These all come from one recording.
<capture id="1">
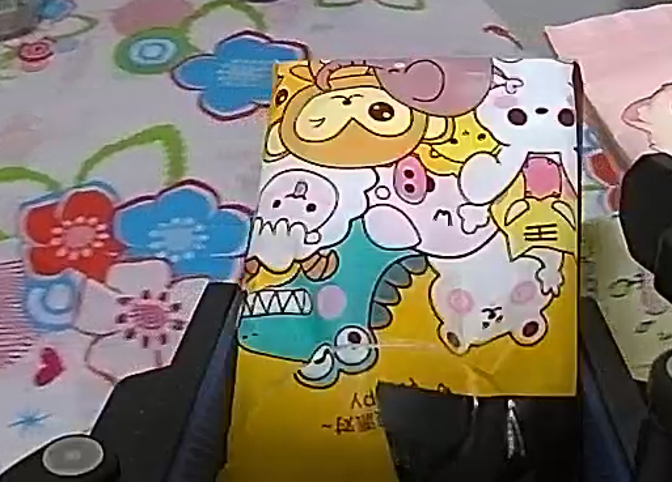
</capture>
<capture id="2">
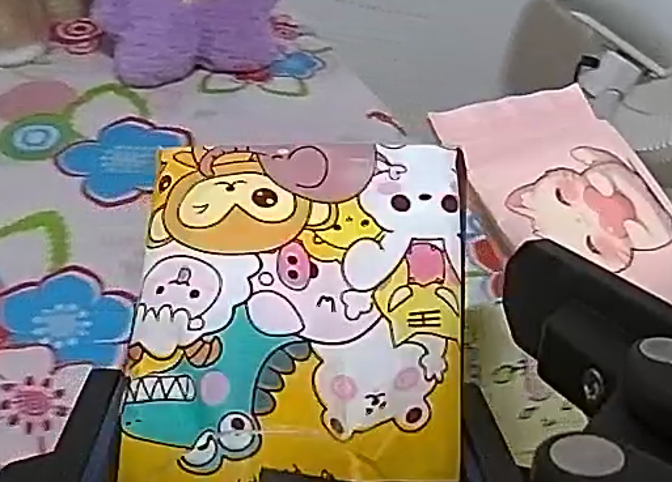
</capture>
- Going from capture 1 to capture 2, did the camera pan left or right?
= right
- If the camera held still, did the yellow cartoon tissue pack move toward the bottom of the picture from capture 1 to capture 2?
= yes
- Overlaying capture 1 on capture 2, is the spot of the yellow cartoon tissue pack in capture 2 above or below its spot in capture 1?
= below
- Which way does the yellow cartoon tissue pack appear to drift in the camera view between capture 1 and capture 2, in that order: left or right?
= left
